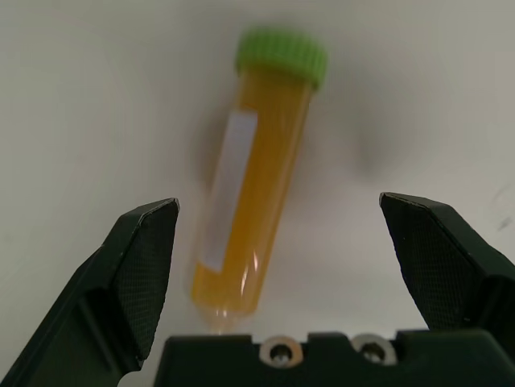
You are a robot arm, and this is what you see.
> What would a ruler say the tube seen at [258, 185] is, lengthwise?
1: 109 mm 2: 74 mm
1
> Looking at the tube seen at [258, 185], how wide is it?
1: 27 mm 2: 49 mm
1
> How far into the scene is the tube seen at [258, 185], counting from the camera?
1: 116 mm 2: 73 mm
1
